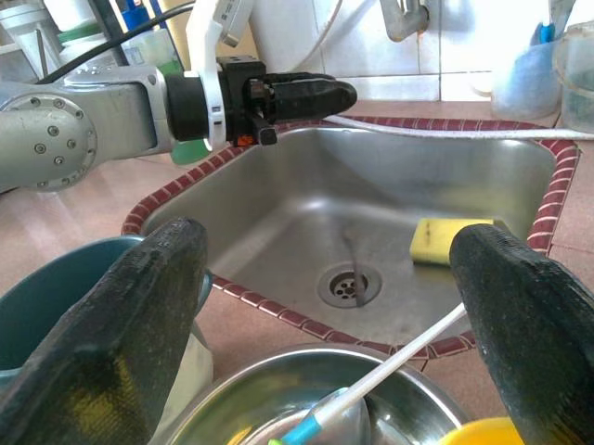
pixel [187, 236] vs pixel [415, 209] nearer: Pixel [187, 236]
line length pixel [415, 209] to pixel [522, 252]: 47.6 centimeters
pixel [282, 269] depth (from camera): 54.6 centimeters
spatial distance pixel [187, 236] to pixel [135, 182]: 48.7 centimeters
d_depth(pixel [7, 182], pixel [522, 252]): 12.5 centimeters
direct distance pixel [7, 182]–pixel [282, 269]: 38.2 centimeters
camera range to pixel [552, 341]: 6.2 centimeters
